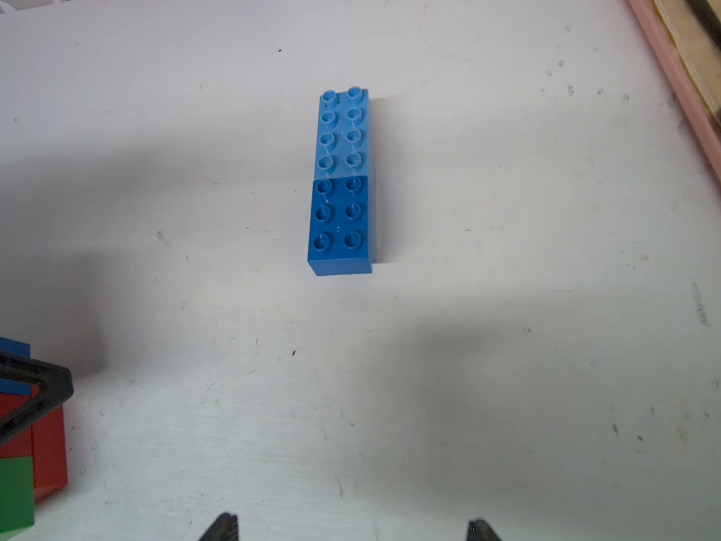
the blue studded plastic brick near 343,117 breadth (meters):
0.029
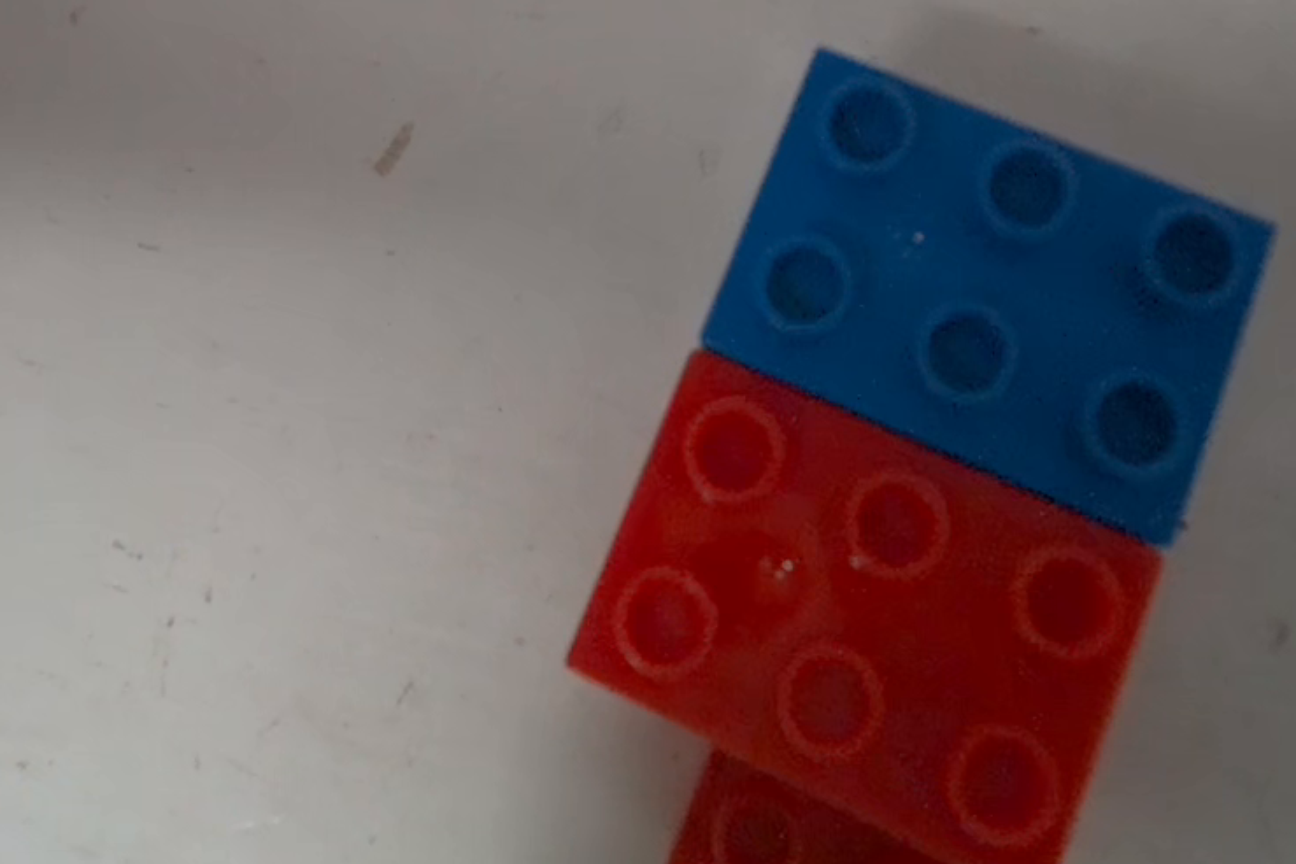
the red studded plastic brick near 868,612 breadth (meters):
0.031
